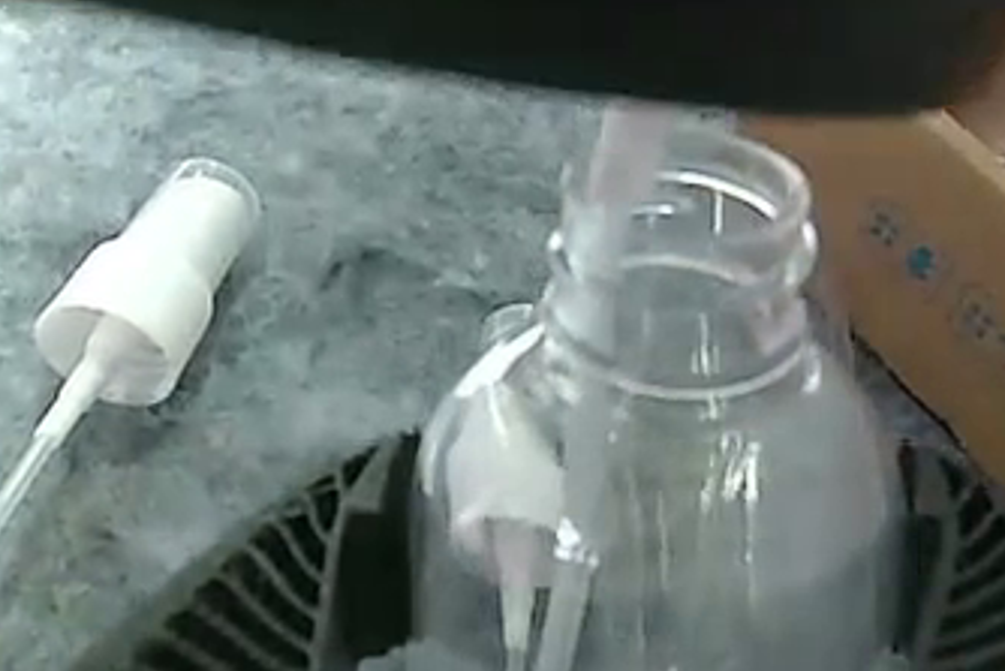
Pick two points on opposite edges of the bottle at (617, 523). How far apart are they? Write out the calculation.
Actual size ≈ 4.3 cm
Edge pixels: (416, 523), (898, 523)
Size in pixels = 898 − 416 = 482 px
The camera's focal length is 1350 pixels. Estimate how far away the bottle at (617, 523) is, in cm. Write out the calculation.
Depth = focal length × actual size / size in pixels = 1350 × 4.3 / 482 = 12.0 cm
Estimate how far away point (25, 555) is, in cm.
19.7
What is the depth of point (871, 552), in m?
0.120
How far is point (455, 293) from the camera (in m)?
0.237
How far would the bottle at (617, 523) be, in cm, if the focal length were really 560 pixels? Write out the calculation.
Depth = focal length × actual size / size in pixels = 560 × 4.3 / 482 = 5.0 cm
